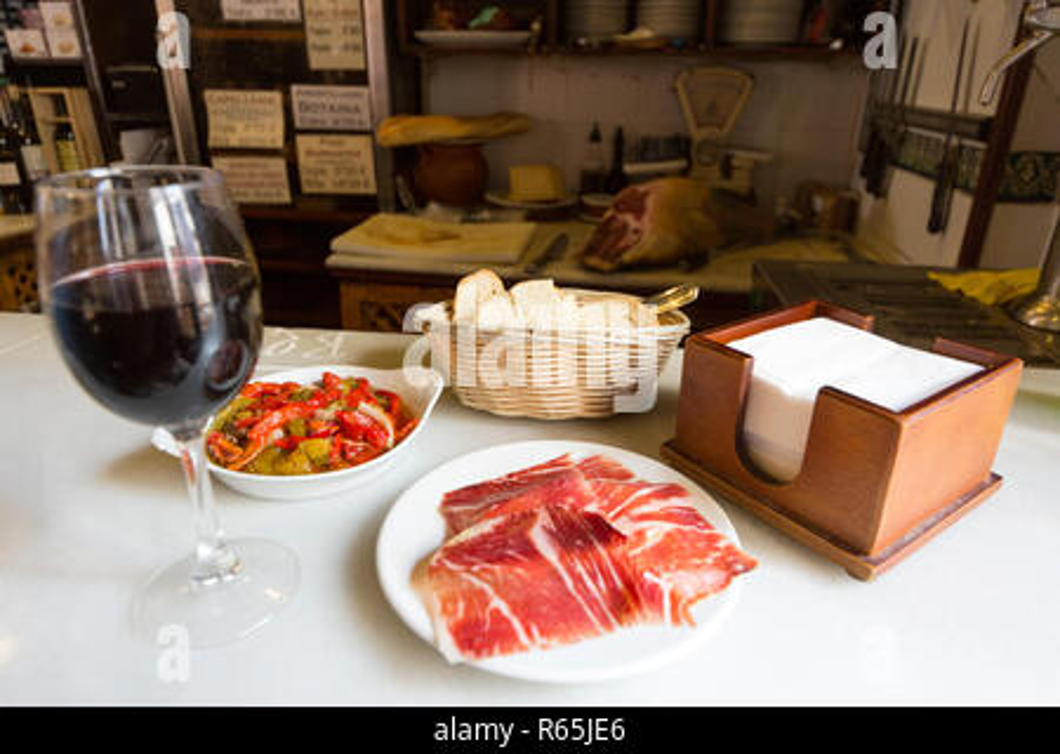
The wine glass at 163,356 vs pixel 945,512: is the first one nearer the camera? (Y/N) Y.
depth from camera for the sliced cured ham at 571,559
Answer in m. 0.404 m from the camera.
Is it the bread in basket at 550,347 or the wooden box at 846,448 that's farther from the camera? My answer is the bread in basket.
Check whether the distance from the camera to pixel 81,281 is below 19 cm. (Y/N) N.
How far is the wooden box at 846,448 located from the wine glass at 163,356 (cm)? Looks like 32.1 cm.
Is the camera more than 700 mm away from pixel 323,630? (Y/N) N.
